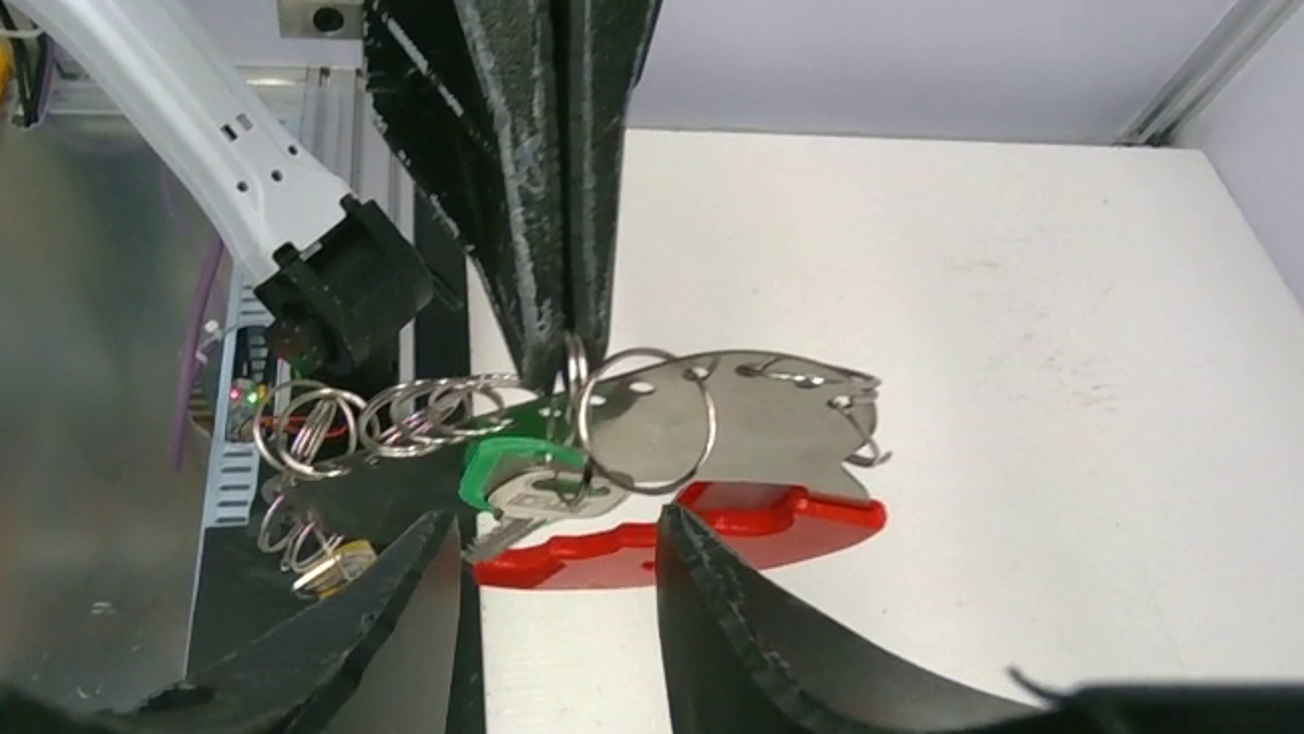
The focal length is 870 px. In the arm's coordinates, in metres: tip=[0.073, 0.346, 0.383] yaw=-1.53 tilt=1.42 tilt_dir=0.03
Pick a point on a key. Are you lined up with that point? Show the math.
Key: pixel (529, 499)
Spot straight below the gripper: (556, 525)
Offset right in the image ≈ -0.005 m
Offset up in the image ≈ 0.004 m
Image right, in the arm's axes = (cos(yaw), sin(yaw)) = (cos(-1.53), sin(-1.53)) = (0.041, -0.999)
Image up, in the arm's axes = (-sin(yaw), cos(yaw)) = (0.999, 0.041)
Move = offset right × image right + offset up × image up = -0.005 × (0.041, -0.999) + 0.004 × (0.999, 0.041) = (0.004, 0.005) m
Goal = tip + move = (0.073, 0.346) + (0.004, 0.005) = (0.077, 0.351) m
Length of the move = √(0.004² + 0.005²) = 0.006 m
Lined up (within 0.02 m)? 0.006 < 0.02, so yes
